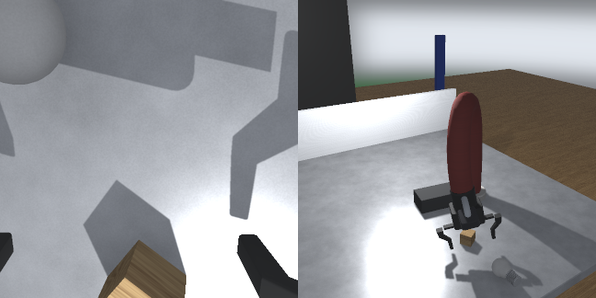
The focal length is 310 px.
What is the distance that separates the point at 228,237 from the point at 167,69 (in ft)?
0.282

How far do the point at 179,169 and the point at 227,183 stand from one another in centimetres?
2.3

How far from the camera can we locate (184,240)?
159 mm

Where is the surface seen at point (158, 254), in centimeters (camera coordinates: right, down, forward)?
(0.5, 5.5, 16.4)

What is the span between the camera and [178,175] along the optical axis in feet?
0.496

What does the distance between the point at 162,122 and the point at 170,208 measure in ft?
0.143

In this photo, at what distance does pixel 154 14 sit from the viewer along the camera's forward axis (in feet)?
0.441

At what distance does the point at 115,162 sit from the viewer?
0.155 meters

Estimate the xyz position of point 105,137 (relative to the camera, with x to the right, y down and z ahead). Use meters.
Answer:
(-0.022, -0.006, 0.153)

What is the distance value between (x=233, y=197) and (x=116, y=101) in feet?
0.234

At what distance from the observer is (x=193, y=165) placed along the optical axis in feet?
0.488

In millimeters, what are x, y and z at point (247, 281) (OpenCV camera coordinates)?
(49, 66, 159)

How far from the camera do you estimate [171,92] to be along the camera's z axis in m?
0.142

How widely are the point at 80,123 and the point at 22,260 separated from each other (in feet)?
0.303

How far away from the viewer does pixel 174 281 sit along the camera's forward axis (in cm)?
15.3

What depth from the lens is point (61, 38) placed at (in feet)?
0.401

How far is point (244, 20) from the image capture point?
0.130 metres
